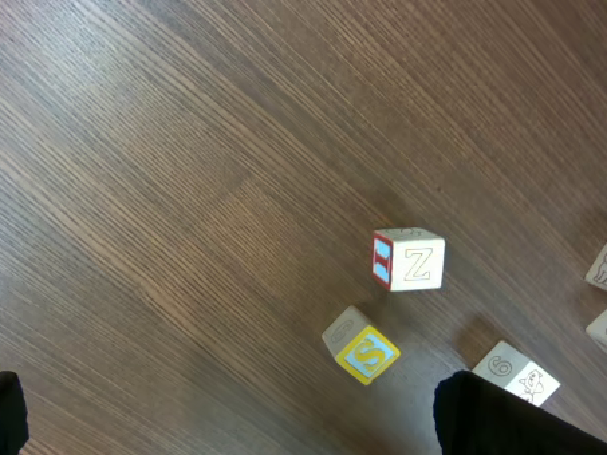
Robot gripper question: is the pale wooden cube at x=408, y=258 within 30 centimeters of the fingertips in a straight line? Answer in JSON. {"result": true}
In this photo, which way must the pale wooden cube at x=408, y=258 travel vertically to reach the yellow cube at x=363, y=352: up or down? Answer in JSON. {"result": "down"}
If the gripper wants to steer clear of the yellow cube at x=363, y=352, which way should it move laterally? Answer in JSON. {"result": "left"}
